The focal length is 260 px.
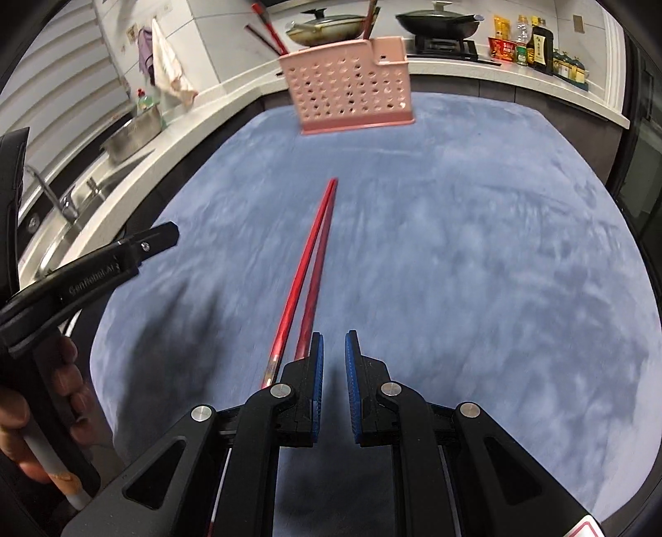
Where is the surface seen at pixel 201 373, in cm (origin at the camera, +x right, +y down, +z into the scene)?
(-10.6, 7.7, 17.7)

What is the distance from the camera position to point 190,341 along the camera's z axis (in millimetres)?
196

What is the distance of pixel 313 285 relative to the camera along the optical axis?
0.197 meters

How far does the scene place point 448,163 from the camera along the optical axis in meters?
0.256

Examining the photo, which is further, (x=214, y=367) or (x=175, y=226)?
(x=214, y=367)

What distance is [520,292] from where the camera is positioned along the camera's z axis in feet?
0.504

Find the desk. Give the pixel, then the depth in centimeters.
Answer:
(476, 248), 18.5 centimeters

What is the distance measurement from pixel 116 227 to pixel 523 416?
1.841 ft

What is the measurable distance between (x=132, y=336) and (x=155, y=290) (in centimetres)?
6.3

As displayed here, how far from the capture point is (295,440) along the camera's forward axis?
2.59 inches

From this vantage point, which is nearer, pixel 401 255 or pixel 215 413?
pixel 215 413

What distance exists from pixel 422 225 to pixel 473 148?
17.2 centimetres

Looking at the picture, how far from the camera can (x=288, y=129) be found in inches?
16.14

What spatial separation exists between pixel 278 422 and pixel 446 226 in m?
0.199

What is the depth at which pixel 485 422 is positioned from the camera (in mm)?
57

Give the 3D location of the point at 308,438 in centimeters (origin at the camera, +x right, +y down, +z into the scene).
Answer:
(-0.7, 4.8, 6.5)

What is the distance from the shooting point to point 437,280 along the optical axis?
0.585ft

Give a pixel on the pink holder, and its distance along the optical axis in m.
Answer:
(348, 86), 0.297 m

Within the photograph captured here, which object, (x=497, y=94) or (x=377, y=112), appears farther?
(x=497, y=94)
